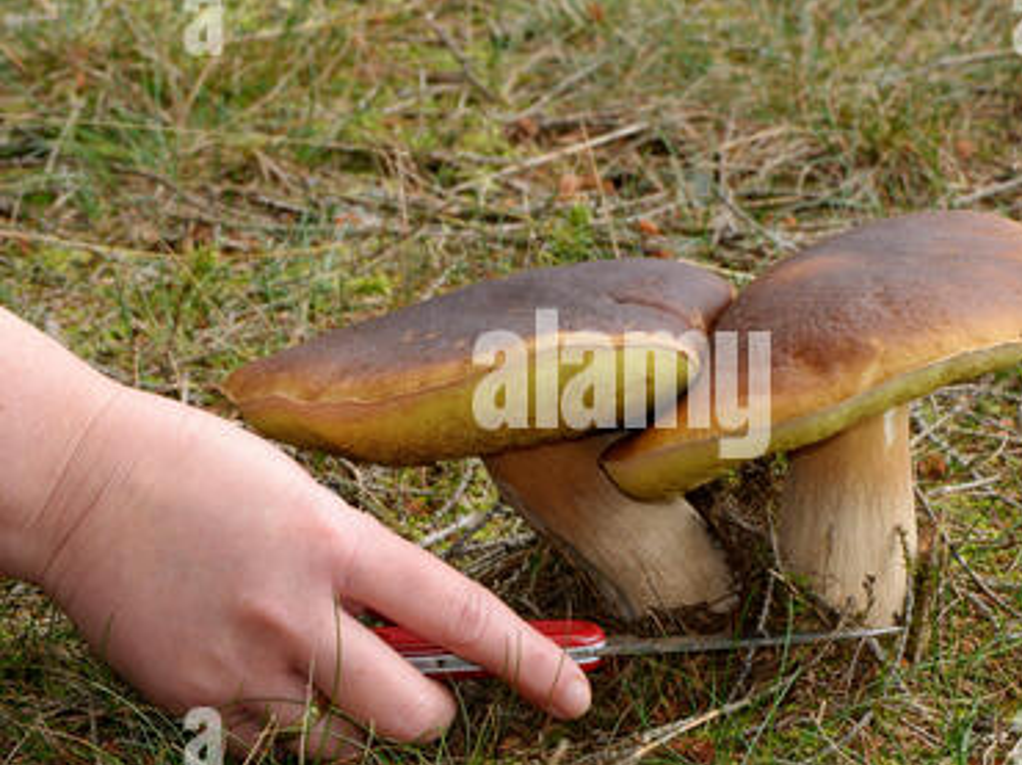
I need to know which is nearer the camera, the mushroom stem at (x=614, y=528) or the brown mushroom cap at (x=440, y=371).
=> brown mushroom cap
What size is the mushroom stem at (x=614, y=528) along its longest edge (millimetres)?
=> 85
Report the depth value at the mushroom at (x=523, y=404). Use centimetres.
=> 52
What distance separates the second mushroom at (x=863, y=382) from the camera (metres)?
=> 0.51
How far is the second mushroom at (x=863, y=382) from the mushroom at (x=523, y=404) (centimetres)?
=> 9
